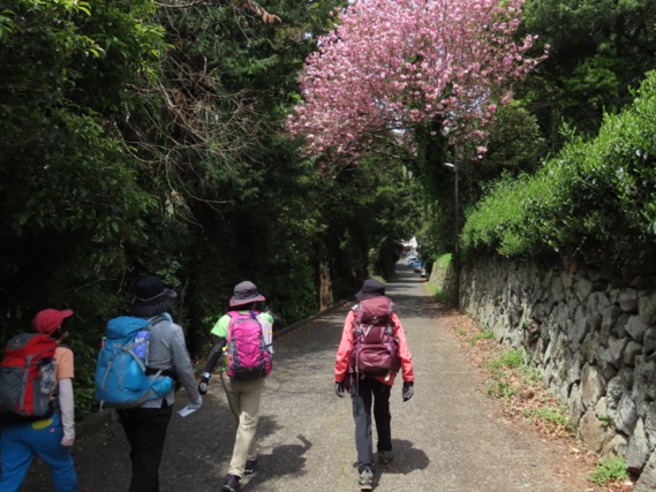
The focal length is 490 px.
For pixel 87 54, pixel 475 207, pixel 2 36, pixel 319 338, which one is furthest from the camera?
pixel 475 207

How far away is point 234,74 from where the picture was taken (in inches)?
358

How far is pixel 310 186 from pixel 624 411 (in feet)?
30.8

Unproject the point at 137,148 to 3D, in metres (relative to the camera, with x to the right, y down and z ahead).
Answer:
(-2.64, -1.37, 7.06)

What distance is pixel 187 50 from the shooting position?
29.4ft

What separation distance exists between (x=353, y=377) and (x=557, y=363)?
316 cm

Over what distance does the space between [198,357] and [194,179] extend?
349cm

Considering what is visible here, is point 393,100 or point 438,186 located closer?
point 393,100

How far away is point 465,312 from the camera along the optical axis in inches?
631

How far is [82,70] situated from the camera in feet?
13.1

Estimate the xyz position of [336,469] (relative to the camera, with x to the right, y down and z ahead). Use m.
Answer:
(0.08, 2.04, 4.53)

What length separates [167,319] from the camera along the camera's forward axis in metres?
3.72

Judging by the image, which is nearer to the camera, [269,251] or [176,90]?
[176,90]

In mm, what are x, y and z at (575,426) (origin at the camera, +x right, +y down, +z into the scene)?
(2641, 1925, 5110)

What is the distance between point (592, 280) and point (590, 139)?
149 centimetres

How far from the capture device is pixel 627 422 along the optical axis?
3.94 m

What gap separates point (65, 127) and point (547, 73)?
1700cm

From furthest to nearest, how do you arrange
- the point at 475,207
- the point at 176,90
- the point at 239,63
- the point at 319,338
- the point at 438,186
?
1. the point at 438,186
2. the point at 475,207
3. the point at 319,338
4. the point at 239,63
5. the point at 176,90

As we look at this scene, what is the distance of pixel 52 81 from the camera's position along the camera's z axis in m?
3.22

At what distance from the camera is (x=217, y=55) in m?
9.00

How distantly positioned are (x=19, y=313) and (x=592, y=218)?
17.3 feet

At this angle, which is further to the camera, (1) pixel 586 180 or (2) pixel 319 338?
(2) pixel 319 338

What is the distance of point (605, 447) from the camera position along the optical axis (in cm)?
431
